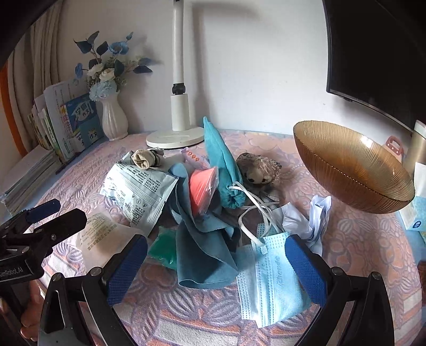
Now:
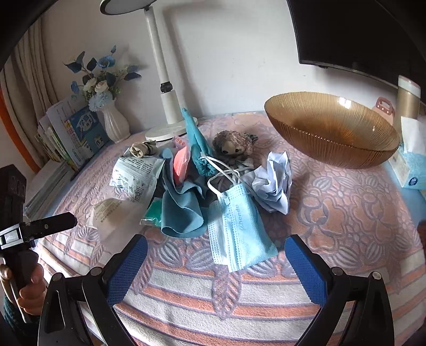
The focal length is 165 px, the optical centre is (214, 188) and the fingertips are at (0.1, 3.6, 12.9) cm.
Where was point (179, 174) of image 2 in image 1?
[199, 204]
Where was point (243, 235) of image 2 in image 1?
[281, 291]
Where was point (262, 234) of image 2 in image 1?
[301, 289]
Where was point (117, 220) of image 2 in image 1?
[109, 250]
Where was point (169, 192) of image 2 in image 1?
[186, 226]
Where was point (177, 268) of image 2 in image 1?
[193, 322]
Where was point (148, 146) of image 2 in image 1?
[155, 156]
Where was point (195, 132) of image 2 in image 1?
[224, 153]
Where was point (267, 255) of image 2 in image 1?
[302, 309]
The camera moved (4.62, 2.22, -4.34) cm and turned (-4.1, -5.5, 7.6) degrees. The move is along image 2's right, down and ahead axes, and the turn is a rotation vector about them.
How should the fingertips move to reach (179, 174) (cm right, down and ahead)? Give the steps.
Same point in image 1: (199, 204)
Lens distortion: small
With the camera's turn undone = (199, 204) rotated by (4.1, 5.5, -7.6) degrees = (216, 193)
Disparity in x = 216 − 179 = 37 px
Pixels from centre = 216 − 214 = 2 px
Depth = (focal length × move right − pixels from centre × move ahead) / disparity = (165 × 4.62 − 2 × (-4.34)) / 37 = (762.3 − (-8.68)) / 37 = 770.98 / 37 = 20.8 cm
Right of the camera = (x − centre x) × depth / focal length = (179 − 214) × 20.8 / 165 = -4.4 cm
Down from the camera = (y − centre y) × depth / focal length = (174 − 188) × 20.8 / 165 = -1.8 cm
From the fingertips = (right, down, depth) − fingertips = (-4.4, -1.8, 20.8) − (0.1, 3.6, 12.9) = (-4.5, -5.4, 7.9) cm
If I closed now, would that point be between the fingertips? no
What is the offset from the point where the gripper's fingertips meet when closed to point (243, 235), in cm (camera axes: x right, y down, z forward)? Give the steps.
Same point in image 1: (281, 291)
Lens distortion: too large to triangulate
Depth ≈ 14.9 cm
Right of the camera ≈ 2.7 cm
Down from the camera ≈ 4.4 cm
From the fingertips = (right, down, depth) − fingertips = (2.7, 4.4, 14.9) − (0.1, 3.6, 12.9) = (2.6, 0.8, 2.0) cm
If I closed now, would that point be between the fingertips? no
